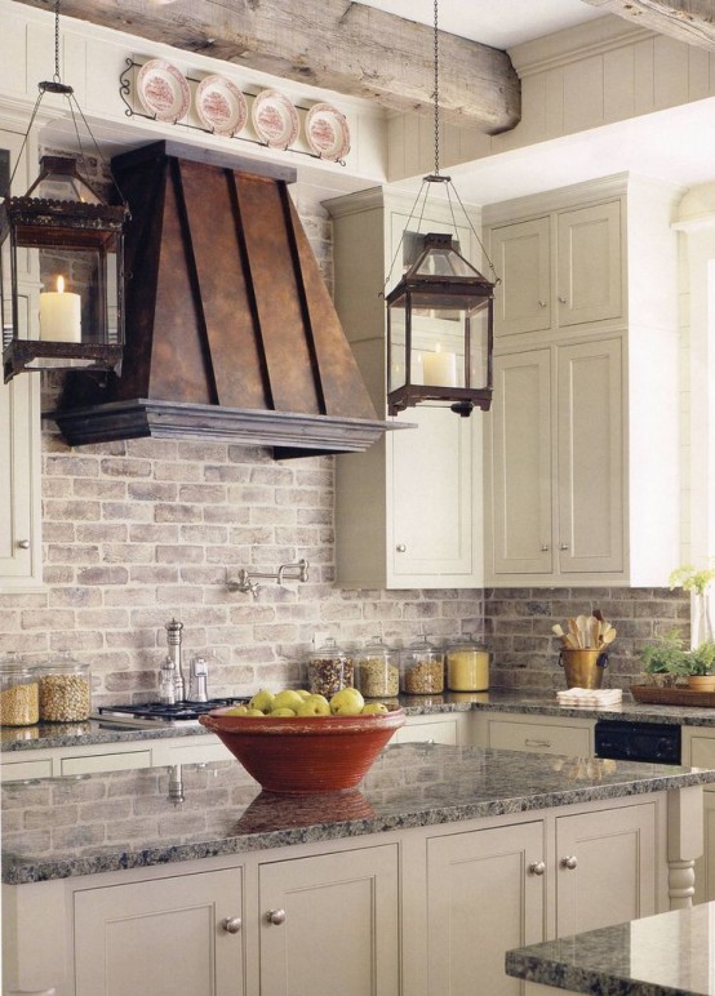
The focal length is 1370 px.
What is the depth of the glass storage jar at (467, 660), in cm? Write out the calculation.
Edge pixels: (467, 635), (467, 693)
Actual span: about 25.4 cm
Span in pixels = 693 - 635 = 58 px
Distance from the camera = focal length * actual span / span in pixels = 1370 * 25.4 / 58 = 600.0 cm
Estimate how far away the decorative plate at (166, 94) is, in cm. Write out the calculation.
Edge pixels: (162, 59), (163, 122)
Actual span: about 22.6 cm
Span in pixels = sqrt((163 - 162)^2 + (122 - 59)^2) = 63 px
Distance from the camera = focal length * actual span / span in pixels = 1370 * 22.6 / 63 = 491.5 cm
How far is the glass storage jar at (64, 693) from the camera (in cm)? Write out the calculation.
Edge pixels: (64, 654), (64, 724)
Actual span: about 24.1 cm
Span in pixels = 724 - 654 = 70 px
Distance from the camera = focal length * actual span / span in pixels = 1370 * 24.1 / 70 = 471.7 cm
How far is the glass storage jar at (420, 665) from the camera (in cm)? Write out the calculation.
Edge pixels: (422, 635), (422, 696)
Actual span: about 26.3 cm
Span in pixels = 696 - 635 = 61 px
Distance from the camera = focal length * actual span / span in pixels = 1370 * 26.3 / 61 = 590.7 cm
